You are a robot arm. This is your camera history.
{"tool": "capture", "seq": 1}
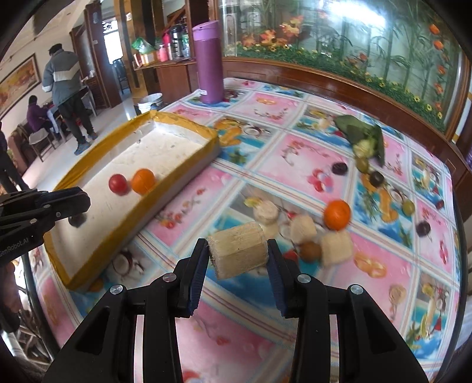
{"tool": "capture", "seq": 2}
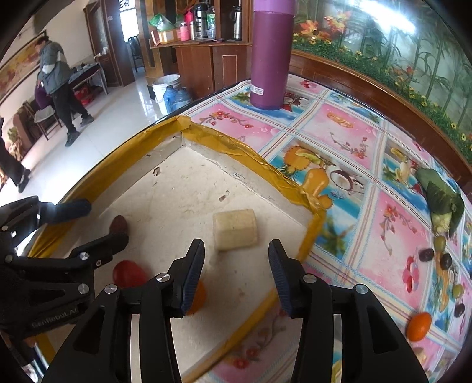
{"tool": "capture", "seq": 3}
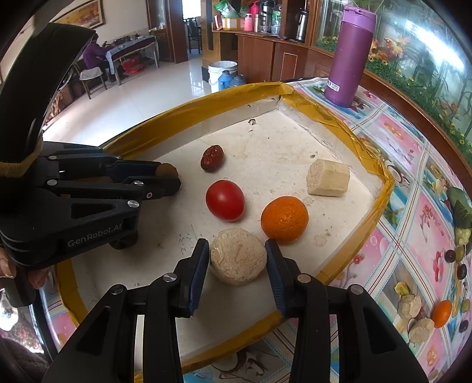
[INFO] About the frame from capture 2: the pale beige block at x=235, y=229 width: 1.3 inches
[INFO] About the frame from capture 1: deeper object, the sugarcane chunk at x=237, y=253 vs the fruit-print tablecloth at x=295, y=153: The fruit-print tablecloth
